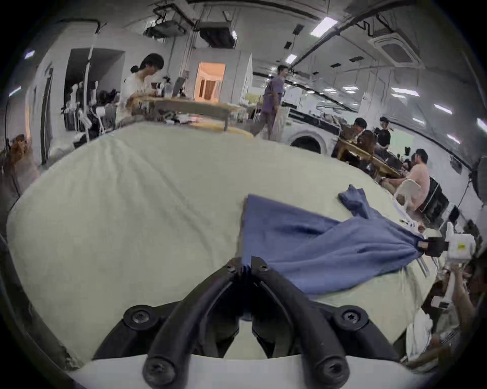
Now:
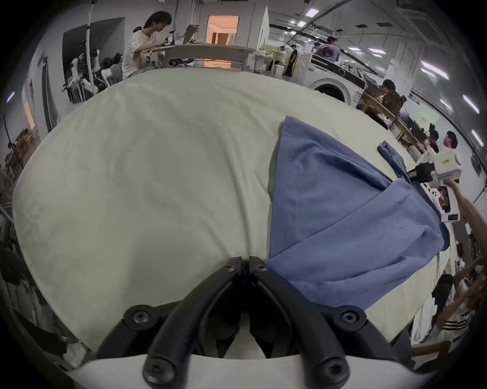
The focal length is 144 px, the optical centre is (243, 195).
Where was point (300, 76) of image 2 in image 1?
[279, 130]
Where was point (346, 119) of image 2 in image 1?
[320, 181]
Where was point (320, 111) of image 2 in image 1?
[295, 182]
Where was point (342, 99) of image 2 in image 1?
[318, 149]
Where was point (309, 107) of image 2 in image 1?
[284, 180]
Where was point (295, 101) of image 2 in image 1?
[271, 175]
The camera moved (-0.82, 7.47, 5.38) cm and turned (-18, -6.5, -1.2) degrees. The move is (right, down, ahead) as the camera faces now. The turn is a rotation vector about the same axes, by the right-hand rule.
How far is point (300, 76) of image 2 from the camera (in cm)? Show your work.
In image 1: (279, 130)
Lens distortion: too large to triangulate
Depth by eye ~ 91.3 cm
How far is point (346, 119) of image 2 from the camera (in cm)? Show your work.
In image 1: (320, 181)
Lens distortion: too large to triangulate
Depth by eye ~ 38.4 cm
